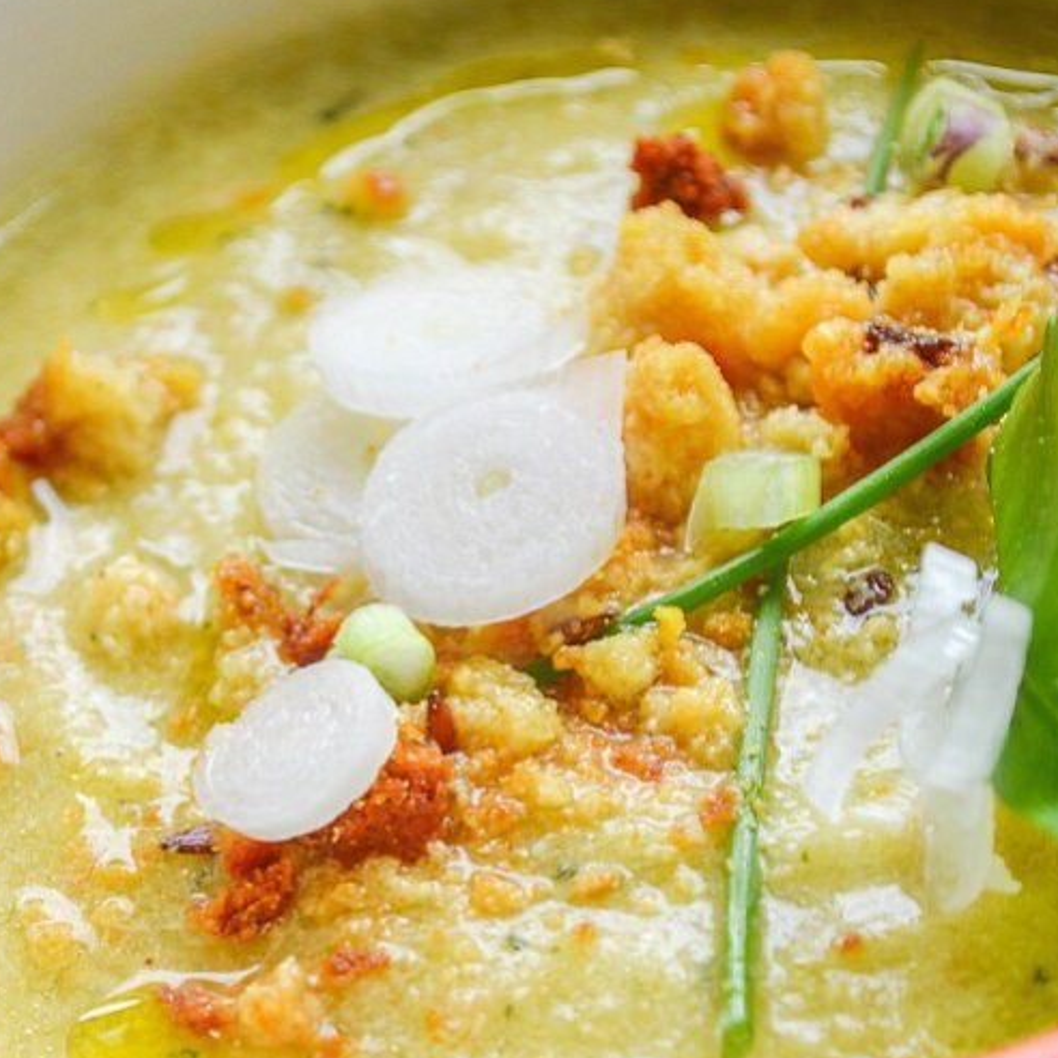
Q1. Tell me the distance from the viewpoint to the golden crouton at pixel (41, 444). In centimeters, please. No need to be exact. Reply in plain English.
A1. Looking through the camera, the golden crouton at pixel (41, 444) is about 28 cm away.

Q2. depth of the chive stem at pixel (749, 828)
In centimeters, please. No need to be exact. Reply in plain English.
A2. Along the camera's viewing axis, the chive stem at pixel (749, 828) is 25 cm out.

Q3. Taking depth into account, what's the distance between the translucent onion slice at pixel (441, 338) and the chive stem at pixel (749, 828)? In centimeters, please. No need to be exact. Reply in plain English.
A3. Measured in 3D, the distance from the translucent onion slice at pixel (441, 338) to the chive stem at pixel (749, 828) is 5 cm.

